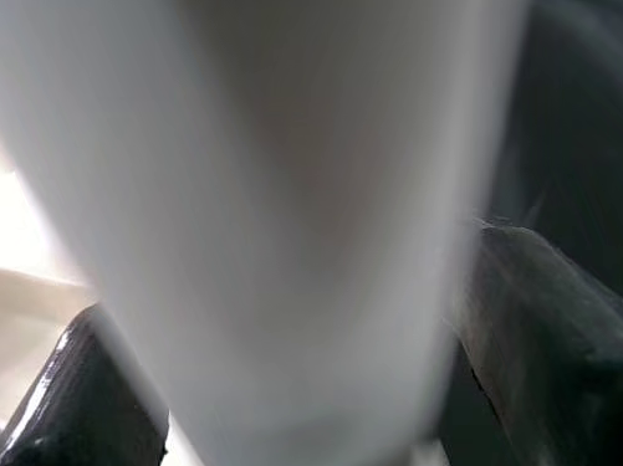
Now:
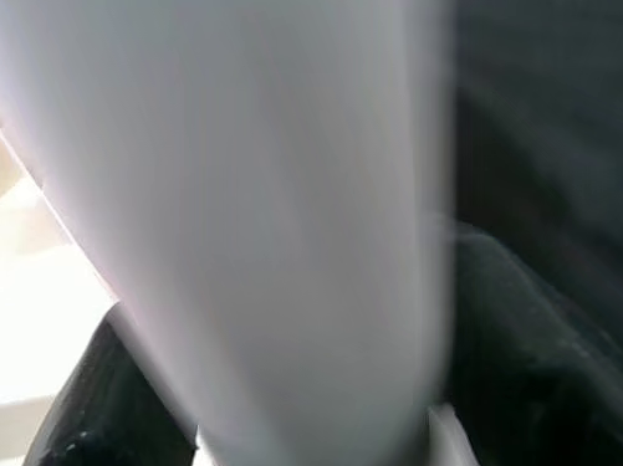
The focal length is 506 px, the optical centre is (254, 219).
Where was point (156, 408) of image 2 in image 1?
on the gripper
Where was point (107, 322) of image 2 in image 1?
on the gripper
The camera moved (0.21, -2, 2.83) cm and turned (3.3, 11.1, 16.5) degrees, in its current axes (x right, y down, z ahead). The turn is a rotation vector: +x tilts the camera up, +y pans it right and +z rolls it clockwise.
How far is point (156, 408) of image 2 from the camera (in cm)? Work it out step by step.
Match in image 1: it moves with the camera, so can't triangulate
Depth ≈ 6.6 cm
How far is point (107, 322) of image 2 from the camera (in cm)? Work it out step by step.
Match in image 1: it moves with the camera, so can't triangulate
Depth ≈ 7.4 cm
